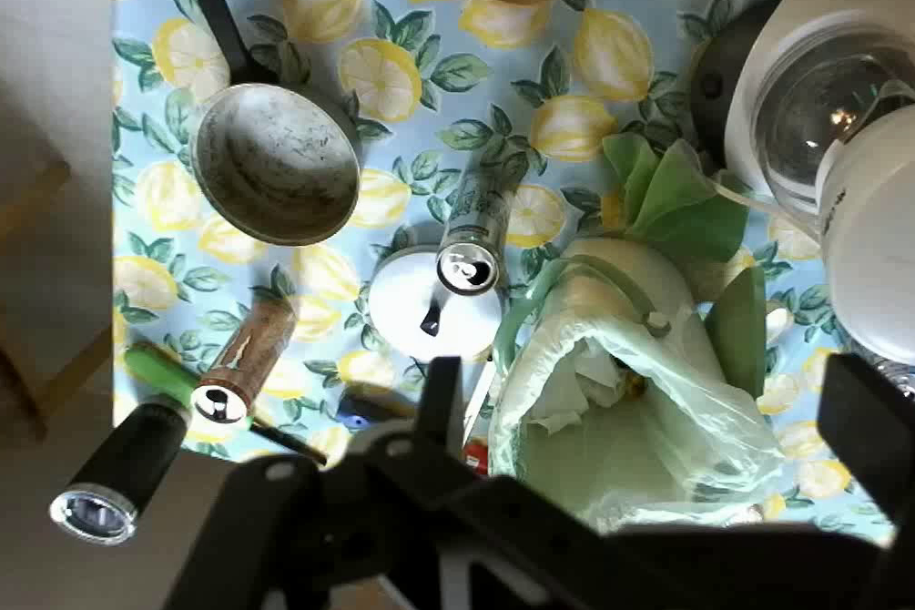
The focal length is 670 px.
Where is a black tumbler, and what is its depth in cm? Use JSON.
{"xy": [120, 474], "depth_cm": 78.2}
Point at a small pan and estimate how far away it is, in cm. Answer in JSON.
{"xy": [278, 165], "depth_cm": 68.2}
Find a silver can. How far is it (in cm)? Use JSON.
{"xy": [480, 225], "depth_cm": 57.2}
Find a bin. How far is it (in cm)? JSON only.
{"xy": [684, 330], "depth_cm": 58.4}
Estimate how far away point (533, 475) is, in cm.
67.1
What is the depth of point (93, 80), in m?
1.416
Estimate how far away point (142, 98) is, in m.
0.653
